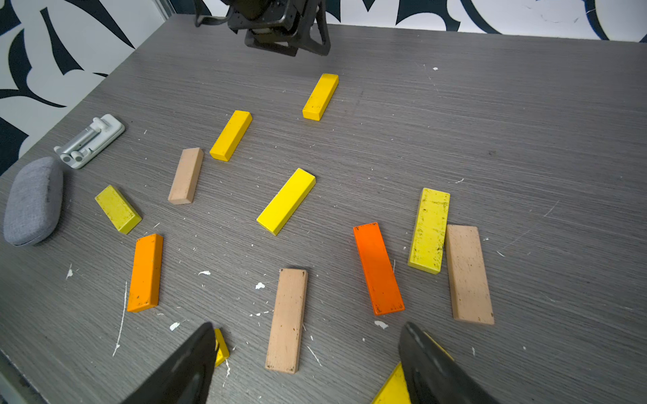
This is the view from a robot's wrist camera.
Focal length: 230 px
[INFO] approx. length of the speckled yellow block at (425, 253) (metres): 0.088
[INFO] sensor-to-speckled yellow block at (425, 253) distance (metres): 0.234
